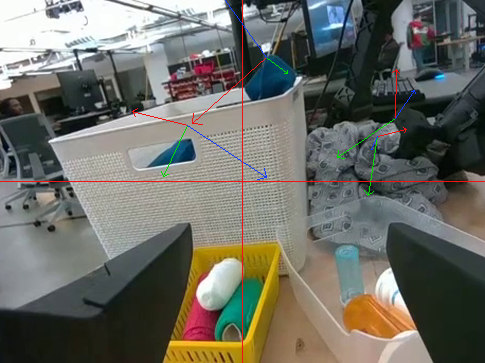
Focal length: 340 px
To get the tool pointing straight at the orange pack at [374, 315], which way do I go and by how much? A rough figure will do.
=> 8cm right, 14cm down.
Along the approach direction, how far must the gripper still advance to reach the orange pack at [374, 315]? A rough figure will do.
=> 12cm.
